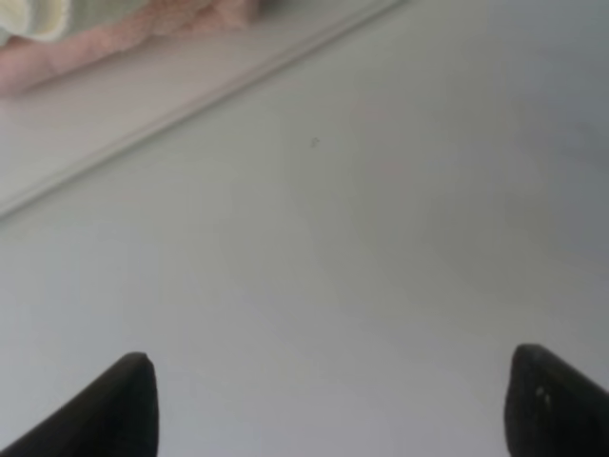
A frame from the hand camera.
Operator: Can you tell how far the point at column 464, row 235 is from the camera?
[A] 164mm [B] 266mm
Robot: [B] 266mm
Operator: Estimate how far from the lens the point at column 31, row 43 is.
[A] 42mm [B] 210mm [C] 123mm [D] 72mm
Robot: [B] 210mm
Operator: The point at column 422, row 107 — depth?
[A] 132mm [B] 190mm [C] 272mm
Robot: [C] 272mm
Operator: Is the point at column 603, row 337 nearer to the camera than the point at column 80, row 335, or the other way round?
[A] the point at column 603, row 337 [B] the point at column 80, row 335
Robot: [B] the point at column 80, row 335
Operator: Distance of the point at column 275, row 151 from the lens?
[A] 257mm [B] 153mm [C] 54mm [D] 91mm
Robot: [A] 257mm
